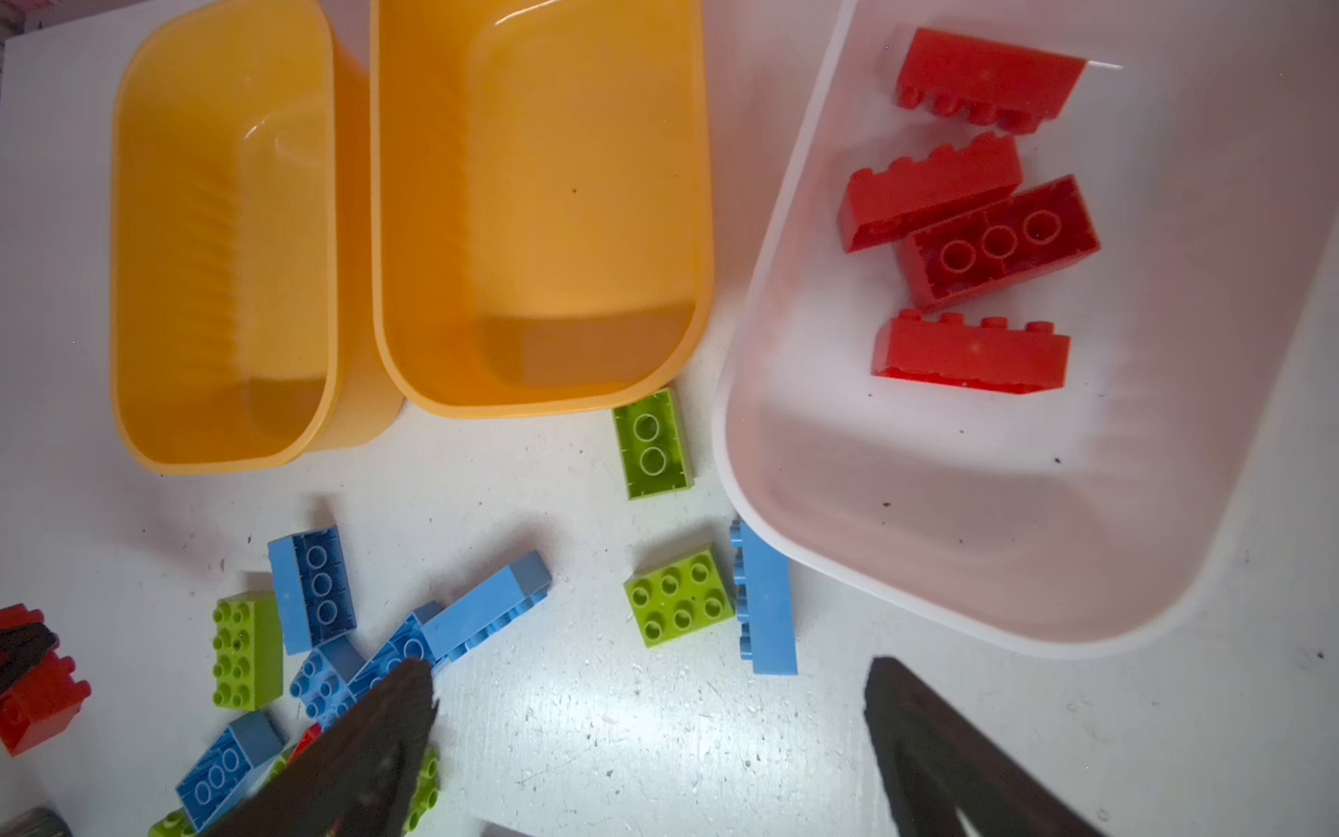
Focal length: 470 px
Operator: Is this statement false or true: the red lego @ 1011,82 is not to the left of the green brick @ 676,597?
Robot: true
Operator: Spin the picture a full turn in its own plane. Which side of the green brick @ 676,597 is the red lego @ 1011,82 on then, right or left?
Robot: right
